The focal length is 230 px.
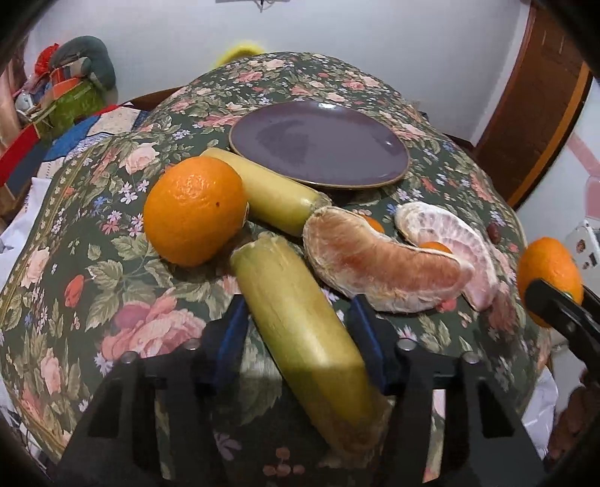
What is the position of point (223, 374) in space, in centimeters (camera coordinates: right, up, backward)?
(-2.8, -4.8, -7.0)

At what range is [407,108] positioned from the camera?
0.46 metres

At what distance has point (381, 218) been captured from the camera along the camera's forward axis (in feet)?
0.59

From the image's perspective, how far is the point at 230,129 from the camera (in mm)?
240

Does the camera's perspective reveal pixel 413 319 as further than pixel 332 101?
No

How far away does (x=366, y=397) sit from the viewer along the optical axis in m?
0.08

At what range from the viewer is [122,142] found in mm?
195

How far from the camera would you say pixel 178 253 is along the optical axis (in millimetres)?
108

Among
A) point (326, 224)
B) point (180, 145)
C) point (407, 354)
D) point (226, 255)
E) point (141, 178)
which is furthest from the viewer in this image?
point (180, 145)

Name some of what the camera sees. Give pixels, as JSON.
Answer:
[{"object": "floral bench", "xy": [94, 292]}]

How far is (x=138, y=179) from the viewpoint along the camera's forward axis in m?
0.17

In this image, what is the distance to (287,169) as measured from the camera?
0.19m

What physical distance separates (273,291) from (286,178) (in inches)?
3.48

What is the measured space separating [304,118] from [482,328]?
0.30 m

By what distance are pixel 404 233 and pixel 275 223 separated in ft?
0.32

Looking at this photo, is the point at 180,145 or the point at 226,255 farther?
the point at 180,145

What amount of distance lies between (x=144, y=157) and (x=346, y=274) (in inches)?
8.44

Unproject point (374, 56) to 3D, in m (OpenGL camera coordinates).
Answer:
(0.480, 1.213, -1.082)
